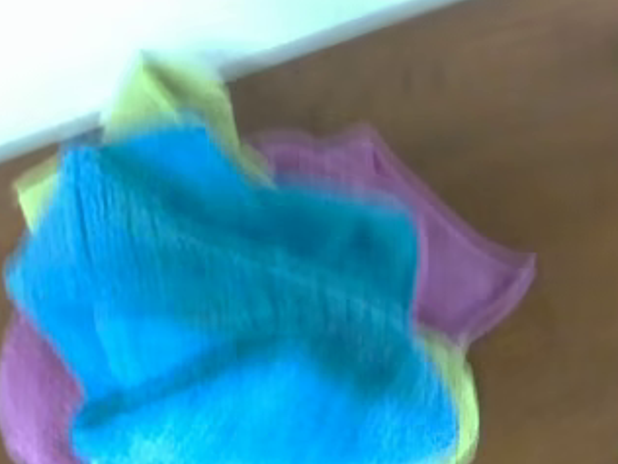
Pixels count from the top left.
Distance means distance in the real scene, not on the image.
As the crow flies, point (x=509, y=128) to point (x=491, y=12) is 9 centimetres.
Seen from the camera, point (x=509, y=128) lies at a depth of 39 centimetres.
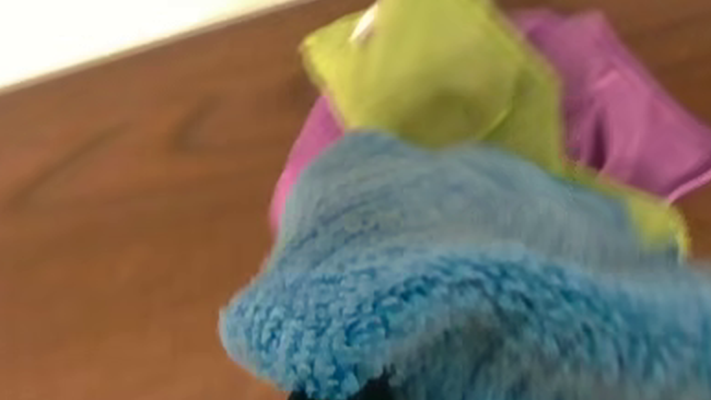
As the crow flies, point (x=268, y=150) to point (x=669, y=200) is 26 centimetres.
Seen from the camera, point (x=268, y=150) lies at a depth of 42 centimetres.
